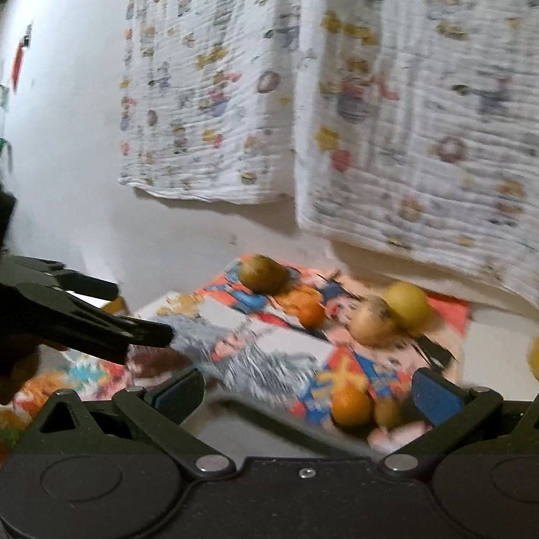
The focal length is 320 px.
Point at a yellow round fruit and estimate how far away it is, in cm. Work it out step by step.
Location: (407, 302)
Edges: (395, 282), (424, 328)
Apparent span = √((424 − 395)² + (328 − 282)²) = 54 px
True span ≈ 6.8 cm
Distance from the camera = focal length × true span / apparent span = 320 × 6.8 / 54 = 40.3 cm
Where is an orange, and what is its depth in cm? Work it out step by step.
Location: (350, 407)
Edges: (330, 406), (372, 406)
Apparent span = 372 − 330 = 42 px
True span ≈ 3.5 cm
Distance from the camera = focal length × true span / apparent span = 320 × 3.5 / 42 = 26.7 cm
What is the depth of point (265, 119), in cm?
40.6
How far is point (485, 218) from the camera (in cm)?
33.1
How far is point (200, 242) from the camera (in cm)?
62.4
